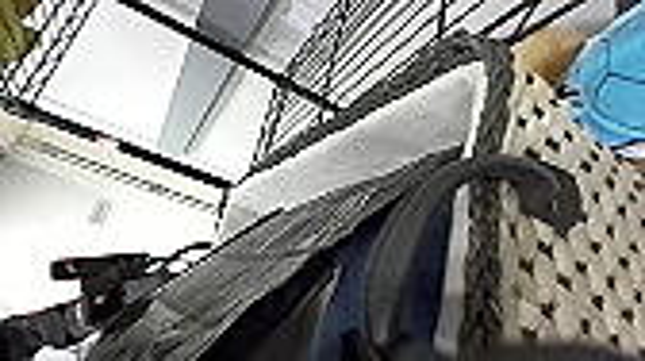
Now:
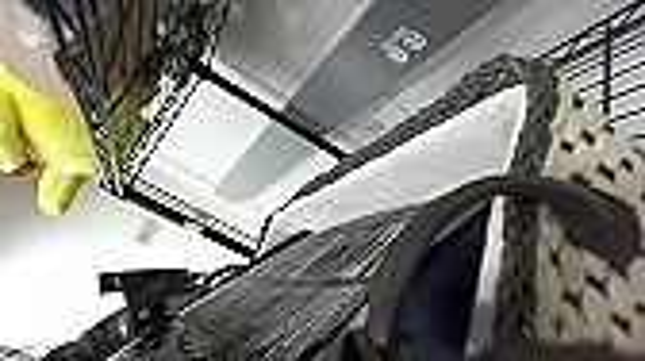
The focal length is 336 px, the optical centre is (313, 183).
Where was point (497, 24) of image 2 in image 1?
out of view
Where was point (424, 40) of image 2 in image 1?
out of view
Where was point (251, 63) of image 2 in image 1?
out of view
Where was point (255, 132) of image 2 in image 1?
[178, 58]
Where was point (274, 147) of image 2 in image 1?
[200, 73]
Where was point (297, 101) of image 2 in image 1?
[206, 12]
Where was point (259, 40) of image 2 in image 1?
out of view
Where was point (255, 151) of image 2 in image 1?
[184, 82]
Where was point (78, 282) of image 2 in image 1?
[30, 270]
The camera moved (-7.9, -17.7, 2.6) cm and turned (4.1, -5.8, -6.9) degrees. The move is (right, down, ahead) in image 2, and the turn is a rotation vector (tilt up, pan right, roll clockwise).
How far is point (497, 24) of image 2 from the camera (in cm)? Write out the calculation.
Same point in image 1: out of view, so can't triangulate
Depth: about 49.7 cm
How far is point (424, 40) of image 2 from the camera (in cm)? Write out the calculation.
Same point in image 1: out of view, so can't triangulate
Depth: about 51.4 cm
